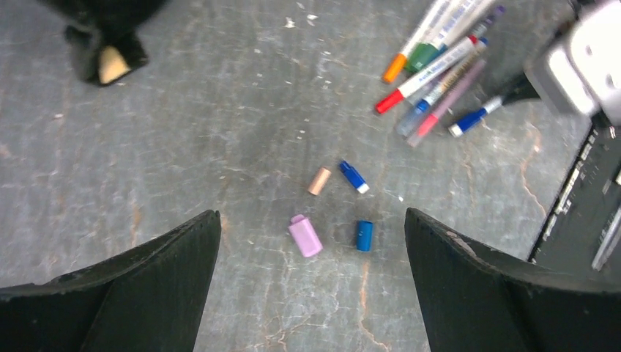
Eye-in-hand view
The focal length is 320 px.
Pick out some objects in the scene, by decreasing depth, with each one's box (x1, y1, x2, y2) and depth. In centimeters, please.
- blue marker cap: [357, 221, 373, 252], 34.1 cm
- blue marker cap: [340, 161, 370, 194], 34.1 cm
- pink marker cap: [289, 214, 323, 257], 33.8 cm
- pink marker: [407, 59, 486, 147], 33.8 cm
- blue marker cap: [449, 108, 488, 137], 33.6 cm
- orange marker cap: [383, 53, 407, 83], 33.5 cm
- orange marker: [383, 0, 452, 83], 33.2 cm
- green marker: [406, 0, 483, 73], 32.8 cm
- pink marker: [376, 36, 478, 114], 32.6 cm

